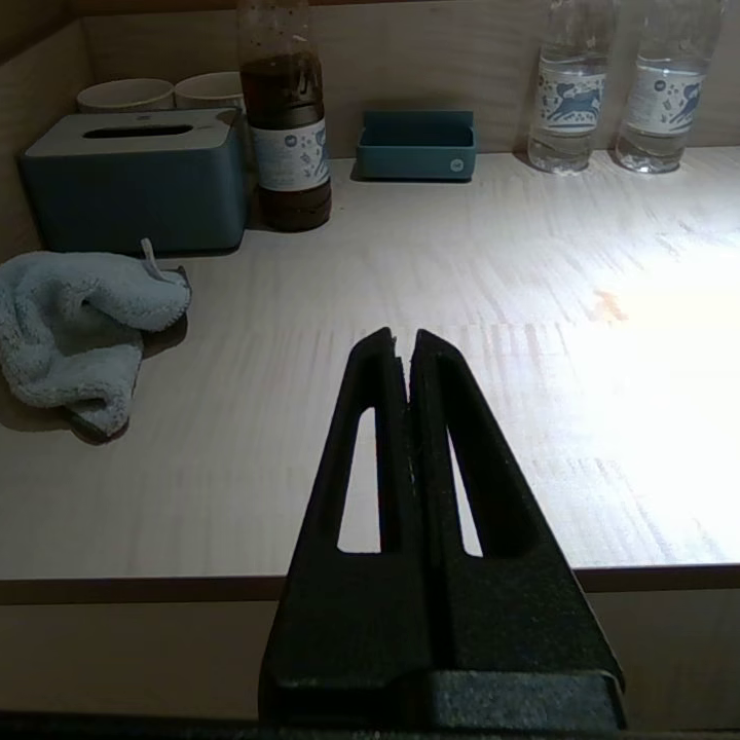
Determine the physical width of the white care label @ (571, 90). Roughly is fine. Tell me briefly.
The width of the white care label @ (571, 90) is 2 in.

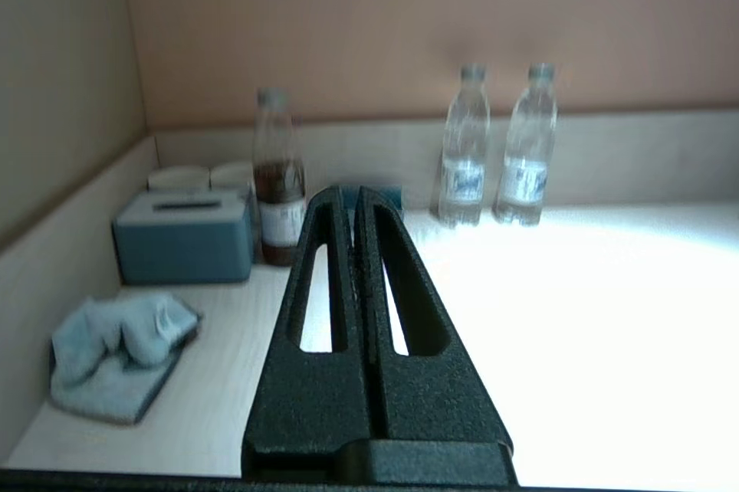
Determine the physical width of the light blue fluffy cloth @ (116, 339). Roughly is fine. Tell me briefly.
The width of the light blue fluffy cloth @ (116, 339) is 5 in.

